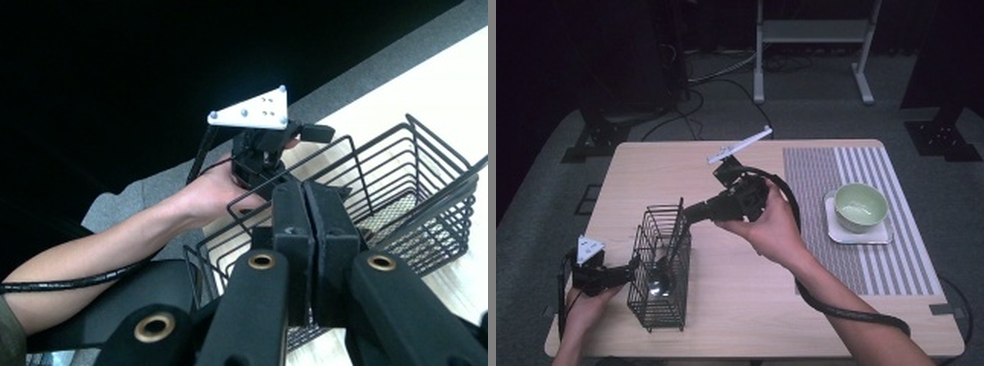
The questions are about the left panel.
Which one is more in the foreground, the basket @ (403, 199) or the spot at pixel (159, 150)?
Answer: the basket @ (403, 199)
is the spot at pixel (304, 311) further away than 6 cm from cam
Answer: yes
